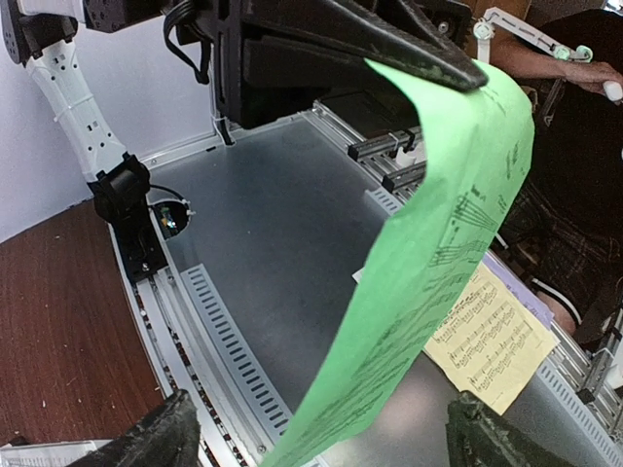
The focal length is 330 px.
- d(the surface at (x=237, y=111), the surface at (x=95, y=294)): 46 cm
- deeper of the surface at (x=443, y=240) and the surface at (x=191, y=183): The surface at (x=191, y=183)
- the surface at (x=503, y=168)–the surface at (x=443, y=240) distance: 4 cm
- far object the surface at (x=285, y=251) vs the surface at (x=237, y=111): The surface at (x=285, y=251)
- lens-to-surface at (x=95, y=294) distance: 43 cm
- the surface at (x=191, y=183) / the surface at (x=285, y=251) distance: 24 cm
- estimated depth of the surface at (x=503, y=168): 10 cm
